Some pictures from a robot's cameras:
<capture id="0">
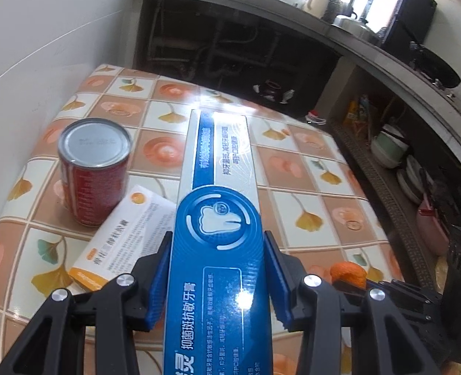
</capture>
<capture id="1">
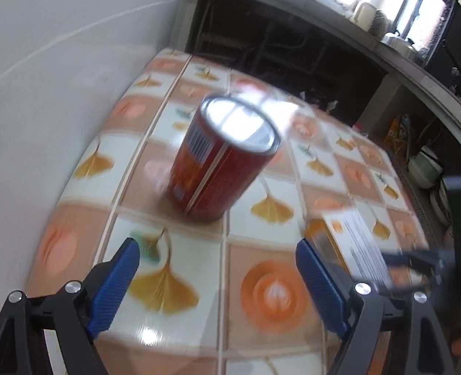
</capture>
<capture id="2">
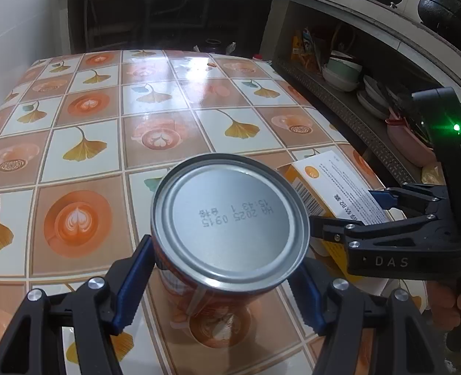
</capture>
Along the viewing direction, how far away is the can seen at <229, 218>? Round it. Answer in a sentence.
From the look of it, the can seen at <229, 218> is 4 inches from the camera.

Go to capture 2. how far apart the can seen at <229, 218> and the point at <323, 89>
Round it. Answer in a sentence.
The distance of the can seen at <229, 218> from the point at <323, 89> is about 37 inches.

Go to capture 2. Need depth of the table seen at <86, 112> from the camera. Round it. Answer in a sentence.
The distance from the camera to the table seen at <86, 112> is 11 inches.

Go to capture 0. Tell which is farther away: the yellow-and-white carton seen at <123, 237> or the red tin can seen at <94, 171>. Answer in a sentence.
Checking the yellow-and-white carton seen at <123, 237> against the red tin can seen at <94, 171>, the farther from the camera turns out to be the yellow-and-white carton.

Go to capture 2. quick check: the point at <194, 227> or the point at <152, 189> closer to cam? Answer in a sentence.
Looking at the point at <194, 227> and the point at <152, 189>, the camera sits closer to the point at <194, 227>.

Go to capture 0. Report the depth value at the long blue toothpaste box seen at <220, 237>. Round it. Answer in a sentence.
The camera sees the long blue toothpaste box seen at <220, 237> at a depth of 4 inches.

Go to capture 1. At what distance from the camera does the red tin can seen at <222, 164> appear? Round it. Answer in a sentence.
The red tin can seen at <222, 164> appears at a camera distance of 6 inches.

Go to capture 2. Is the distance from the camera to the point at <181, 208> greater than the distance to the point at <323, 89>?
no

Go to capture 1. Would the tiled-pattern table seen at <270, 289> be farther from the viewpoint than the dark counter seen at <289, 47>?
no

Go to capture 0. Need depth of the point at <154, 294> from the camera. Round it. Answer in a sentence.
The distance from the camera to the point at <154, 294> is 3 inches.

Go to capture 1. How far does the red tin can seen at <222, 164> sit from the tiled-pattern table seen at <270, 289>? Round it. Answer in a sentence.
A string stretched from the tiled-pattern table seen at <270, 289> to the red tin can seen at <222, 164> would measure 5 inches.

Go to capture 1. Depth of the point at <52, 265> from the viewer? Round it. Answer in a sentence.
The photo places the point at <52, 265> at a depth of 5 inches.

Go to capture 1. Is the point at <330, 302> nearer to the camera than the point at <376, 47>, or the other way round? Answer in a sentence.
Of the two, the point at <376, 47> and the point at <330, 302>, the one nearest the camera is the point at <330, 302>.

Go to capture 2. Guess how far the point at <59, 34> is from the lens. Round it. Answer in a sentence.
Measured from the camera, the point at <59, 34> is 25 inches away.

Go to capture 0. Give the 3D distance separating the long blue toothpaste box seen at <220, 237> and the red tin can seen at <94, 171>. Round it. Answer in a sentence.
The segment joining the long blue toothpaste box seen at <220, 237> and the red tin can seen at <94, 171> has a length of 4 inches.

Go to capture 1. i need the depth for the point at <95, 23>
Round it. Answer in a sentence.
The photo places the point at <95, 23> at a depth of 7 inches.

